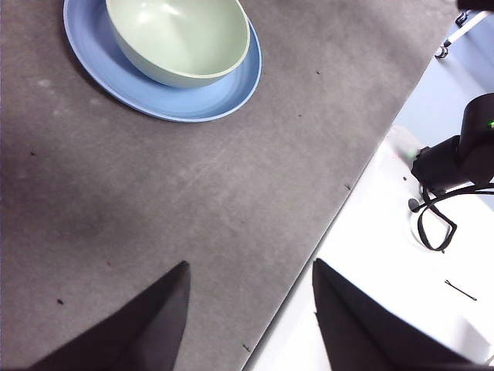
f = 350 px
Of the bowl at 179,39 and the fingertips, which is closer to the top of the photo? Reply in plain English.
The bowl at 179,39 is closer to the top edge than the fingertips.
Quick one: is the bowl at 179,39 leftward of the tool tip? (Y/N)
Y
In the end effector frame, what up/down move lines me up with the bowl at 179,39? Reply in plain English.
In the tool frame, the up-or-down offset from the tool line to the bowl at 179,39 is 8.6cm up.
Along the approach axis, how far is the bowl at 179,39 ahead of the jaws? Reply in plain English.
Looking down the gripper's axis, the fingertips are behind the bowl at 179,39 by 31.7cm.
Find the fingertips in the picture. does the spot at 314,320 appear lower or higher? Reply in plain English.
In the picture, the spot at 314,320 appears lower than the fingertips.
